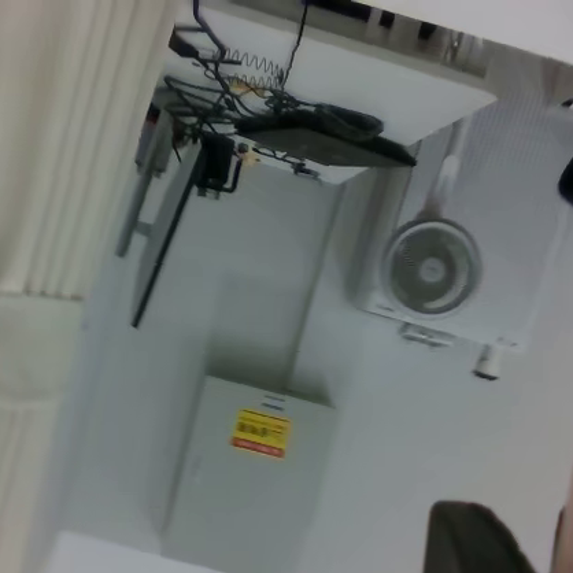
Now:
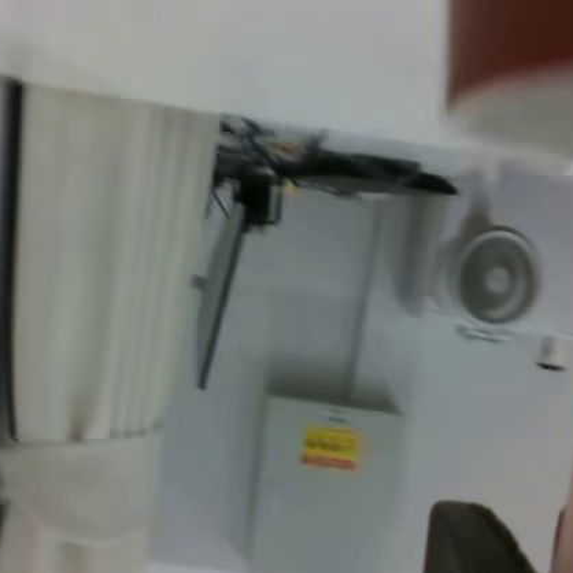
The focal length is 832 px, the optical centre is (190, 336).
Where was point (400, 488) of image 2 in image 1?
[325, 482]
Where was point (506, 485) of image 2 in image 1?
[428, 489]
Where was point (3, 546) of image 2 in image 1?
out of view
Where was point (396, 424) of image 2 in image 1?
[329, 416]
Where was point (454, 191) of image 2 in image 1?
[411, 161]
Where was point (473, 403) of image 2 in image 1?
[406, 404]
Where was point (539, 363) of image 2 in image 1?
[474, 372]
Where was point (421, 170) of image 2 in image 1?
[384, 134]
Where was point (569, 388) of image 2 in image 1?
[501, 398]
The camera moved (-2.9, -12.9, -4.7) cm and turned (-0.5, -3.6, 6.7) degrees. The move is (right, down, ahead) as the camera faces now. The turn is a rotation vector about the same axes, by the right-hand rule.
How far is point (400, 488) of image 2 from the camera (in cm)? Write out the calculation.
In image 1: (325, 482)
Lens distortion: small
Without the rotation = (325, 482) rotated by (0.5, 3.6, -6.7) degrees = (395, 456)
Disparity in y = 456 − 488 = -32 px
Pixels from centre = 456 − 336 = 120 px
Depth = (focal length × move down − pixels from centre × move ahead) ÷ disparity = (832 × (-12.9) − 120 × (-4.7)) ÷ (-32) = (-10732.8 − (-564)) ÷ (-32) = -10168.8 ÷ (-32) = 317.8 cm
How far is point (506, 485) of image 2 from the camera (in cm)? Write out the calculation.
In image 1: (428, 489)
Lens distortion: small
Without the rotation = (428, 489) rotated by (0.5, 3.6, -6.7) degrees = (501, 452)
Disparity in y = 452 − 485 = -33 px
Pixels from centre = 452 − 336 = 116 px
Depth = (focal length × move down − pixels from centre × move ahead) ÷ disparity = (832 × (-12.9) − 116 × (-4.7)) ÷ (-33) = (-10732.8 − (-545.2)) ÷ (-33) = -10187.6 ÷ (-33) = 308.7 cm
